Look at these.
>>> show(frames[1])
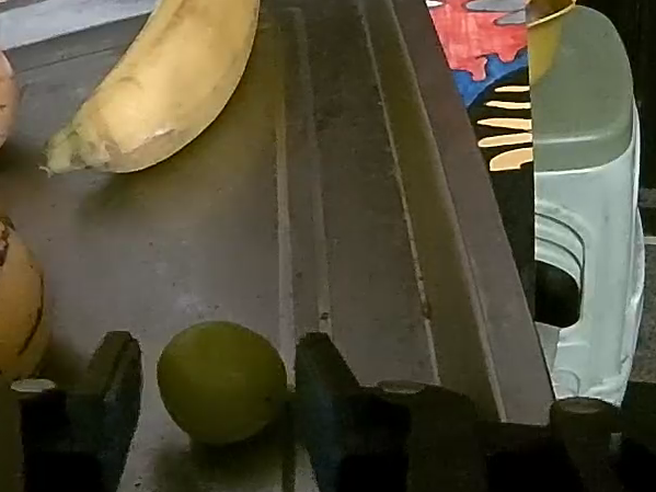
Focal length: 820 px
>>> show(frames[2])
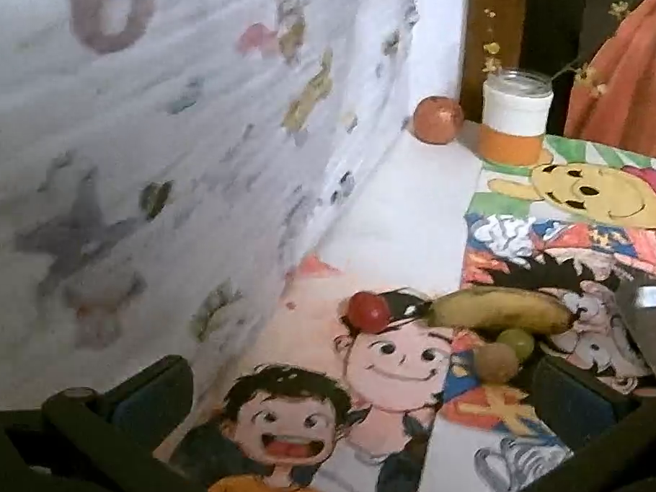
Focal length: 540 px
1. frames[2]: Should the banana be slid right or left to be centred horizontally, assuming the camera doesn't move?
Left
